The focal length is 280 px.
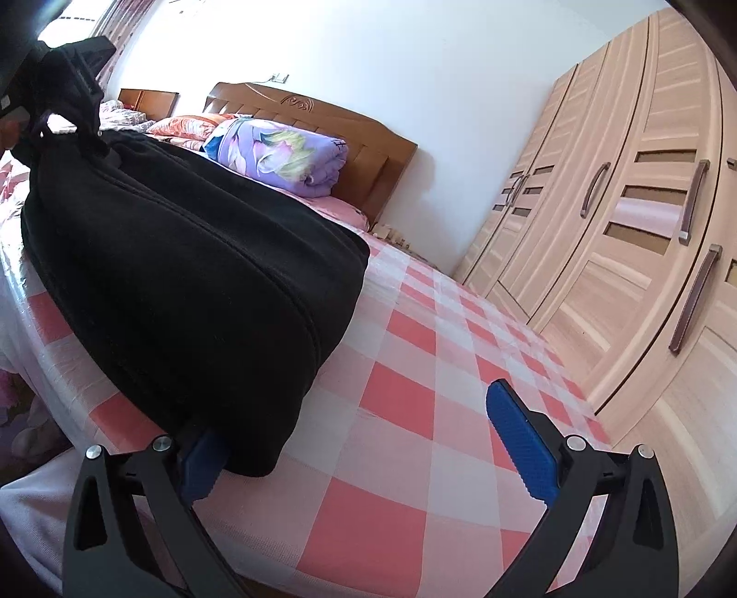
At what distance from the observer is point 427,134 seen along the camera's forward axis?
159.3cm

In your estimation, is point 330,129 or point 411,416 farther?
point 330,129

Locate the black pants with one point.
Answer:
[184,285]

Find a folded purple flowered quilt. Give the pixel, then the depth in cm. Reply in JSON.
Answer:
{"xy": [281, 154], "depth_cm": 112.8}

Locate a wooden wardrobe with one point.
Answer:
(622, 239)

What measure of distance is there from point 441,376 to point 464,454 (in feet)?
0.278

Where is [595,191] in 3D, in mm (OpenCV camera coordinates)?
(662, -333, 581)

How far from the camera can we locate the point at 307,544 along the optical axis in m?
0.086

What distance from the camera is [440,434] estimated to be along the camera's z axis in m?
0.183

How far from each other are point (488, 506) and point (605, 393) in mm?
393

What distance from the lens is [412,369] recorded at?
239 millimetres

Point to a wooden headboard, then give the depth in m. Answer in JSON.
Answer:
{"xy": [322, 119], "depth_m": 1.575}

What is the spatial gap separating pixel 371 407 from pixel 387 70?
83.66 inches

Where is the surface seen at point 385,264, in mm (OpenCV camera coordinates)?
(28, -68, 466)

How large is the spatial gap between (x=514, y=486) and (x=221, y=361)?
209 mm

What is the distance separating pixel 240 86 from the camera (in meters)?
1.579

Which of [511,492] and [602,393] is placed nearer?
[511,492]

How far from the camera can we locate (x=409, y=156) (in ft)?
5.262

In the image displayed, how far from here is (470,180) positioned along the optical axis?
64.89 inches

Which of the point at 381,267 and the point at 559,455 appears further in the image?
the point at 381,267

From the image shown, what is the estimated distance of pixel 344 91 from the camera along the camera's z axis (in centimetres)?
156.8
